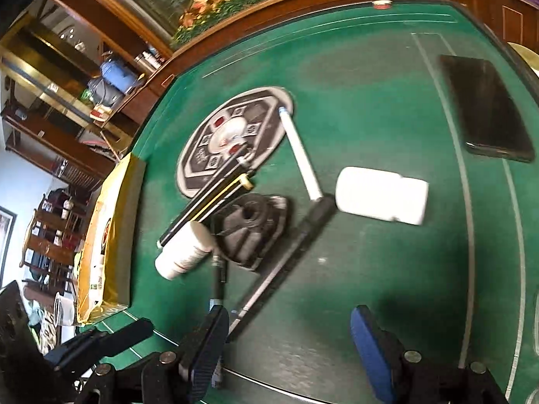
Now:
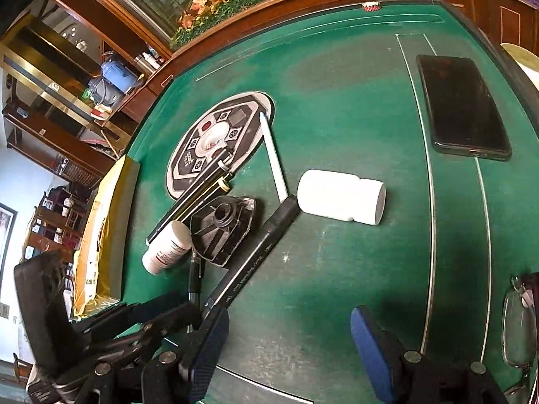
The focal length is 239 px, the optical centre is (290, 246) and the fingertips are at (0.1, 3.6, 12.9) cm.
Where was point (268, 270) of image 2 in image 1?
[303, 273]
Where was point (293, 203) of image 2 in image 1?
[330, 202]
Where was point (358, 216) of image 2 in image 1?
[402, 216]
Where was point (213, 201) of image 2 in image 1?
[237, 200]
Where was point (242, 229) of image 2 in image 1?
[273, 229]
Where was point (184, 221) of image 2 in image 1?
[202, 221]
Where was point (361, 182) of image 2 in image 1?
[404, 181]
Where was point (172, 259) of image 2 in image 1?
[191, 262]
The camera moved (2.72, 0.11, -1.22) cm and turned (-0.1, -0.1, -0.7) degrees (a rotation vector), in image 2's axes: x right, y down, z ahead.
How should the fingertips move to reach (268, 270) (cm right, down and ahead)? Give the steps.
Match in image 1: (303, 273)
Lens distortion: small
With the camera's turn undone = (303, 273) rotated by (0.1, 0.1, 0.7) degrees = (303, 273)
Parallax in x = 303 - 268 = 35 px
Pixels from centre = 303 - 290 = 13 px
Depth = (focal length · move right - pixels from centre · move ahead) / parallax = (239 · 2.72 - 13 · (-1.22)) / 35 = (650.08 - (-15.86)) / 35 = 665.94 / 35 = 19.0 cm
Right of the camera = (x - centre x) · depth / focal length = (268 - 290) · 19.0 / 239 = -1.7 cm
Down from the camera = (y - centre y) · depth / focal length = (270 - 246) · 19.0 / 239 = 1.9 cm
Offset = (right, down, depth) - fingertips = (-1.7, 1.9, 19.0) - (0.1, 3.6, 12.9) = (-1.8, -1.7, 6.1) cm
If I closed now, would that point be between the fingertips? no
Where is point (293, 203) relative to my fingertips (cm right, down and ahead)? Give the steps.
Match in image 1: (330, 202)
Lens distortion: small
With the camera's turn undone = (330, 202) rotated by (0.1, 0.1, 0.7) degrees = (331, 202)
Parallax in x = 331 - 293 = 38 px
Pixels from centre = 331 - 290 = 41 px
Depth = (focal length · move right - pixels from centre · move ahead) / parallax = (239 · 2.72 - 41 · (-1.22)) / 38 = (650.08 - (-50.02)) / 38 = 700.1 / 38 = 18.4 cm
Right of the camera = (x - centre x) · depth / focal length = (293 - 290) · 18.4 / 239 = 0.2 cm
Down from the camera = (y - centre y) · depth / focal length = (203 - 246) · 18.4 / 239 = -3.3 cm
Offset = (right, down, depth) - fingertips = (0.2, -3.3, 18.4) - (0.1, 3.6, 12.9) = (0.1, -6.9, 5.5) cm
If I closed now, would that point be between the fingertips? no
